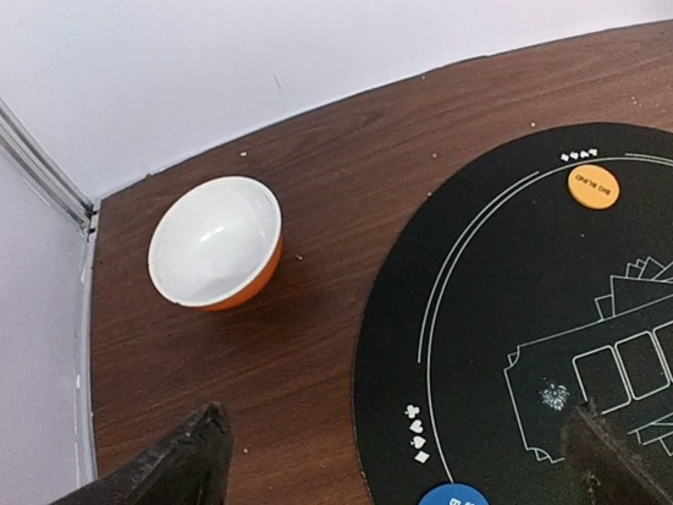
> In image coordinates, must the blue disc move up or down to reach the bowl at (214, 254)?
A: up
B: down
A
> Does the gripper overshoot the blue disc with its fingertips when it advances 0.03 m in its pointing direction?
A: No
B: Yes
A
> Which direction, right or left, takes the gripper farther from the blue disc?
A: left
B: right
A
